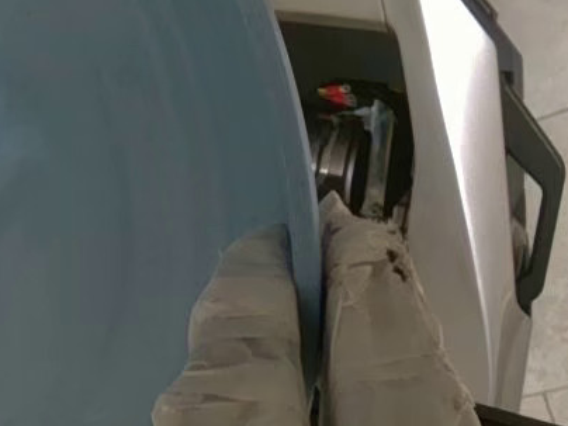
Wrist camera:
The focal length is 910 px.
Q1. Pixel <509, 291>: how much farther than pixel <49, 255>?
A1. It's 71.9cm deeper.

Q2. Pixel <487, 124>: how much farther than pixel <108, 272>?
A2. It's 68.9cm deeper.

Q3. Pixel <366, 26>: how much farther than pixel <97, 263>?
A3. It's 68.7cm deeper.

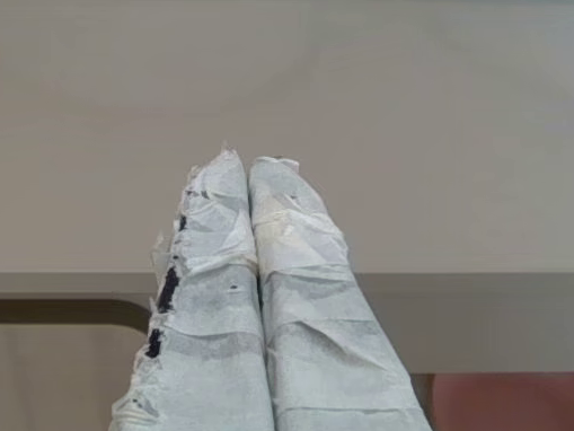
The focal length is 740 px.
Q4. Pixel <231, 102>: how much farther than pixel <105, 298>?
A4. It's 9.4cm deeper.

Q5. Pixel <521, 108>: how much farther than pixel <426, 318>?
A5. It's 8.7cm deeper.

